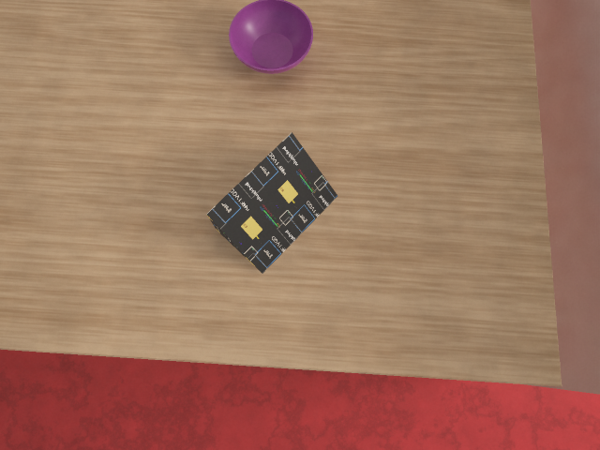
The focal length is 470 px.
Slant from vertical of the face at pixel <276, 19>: 43 deg
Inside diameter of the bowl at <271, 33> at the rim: 0.122 m
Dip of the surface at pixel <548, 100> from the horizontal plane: 90 deg
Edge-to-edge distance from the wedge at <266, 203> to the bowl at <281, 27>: 0.118 m
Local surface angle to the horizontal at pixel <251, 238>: 40 deg
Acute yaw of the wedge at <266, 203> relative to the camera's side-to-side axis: 47 deg
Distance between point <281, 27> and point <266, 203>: 0.310 m
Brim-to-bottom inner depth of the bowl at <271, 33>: 0.040 m
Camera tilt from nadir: 16 deg
